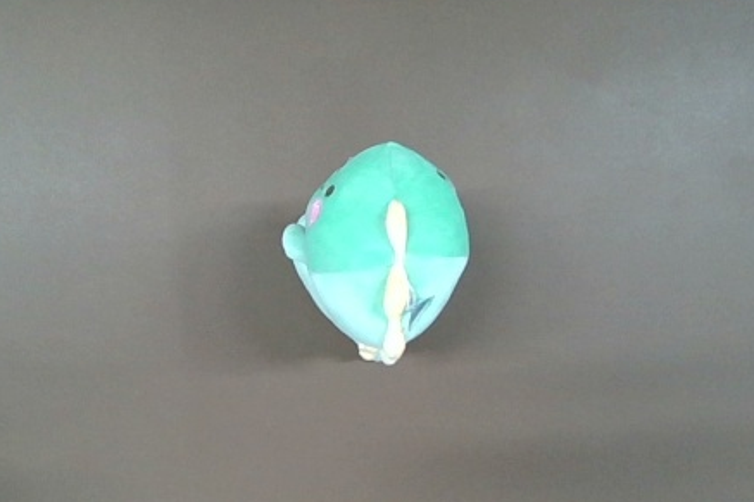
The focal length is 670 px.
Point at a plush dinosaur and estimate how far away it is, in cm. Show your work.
Location: (377, 245)
Opposite edges: (323, 186), (444, 306)
Size in the image = √((444 - 323)² + (306 - 186)²) = 170 px
True size ≈ 10.6 cm
Distance from the camera = focal length × true size / size in the image = 670 × 10.6 / 170 = 41.8 cm
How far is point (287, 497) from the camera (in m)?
0.60
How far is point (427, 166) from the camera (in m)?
0.41
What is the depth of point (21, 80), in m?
0.55
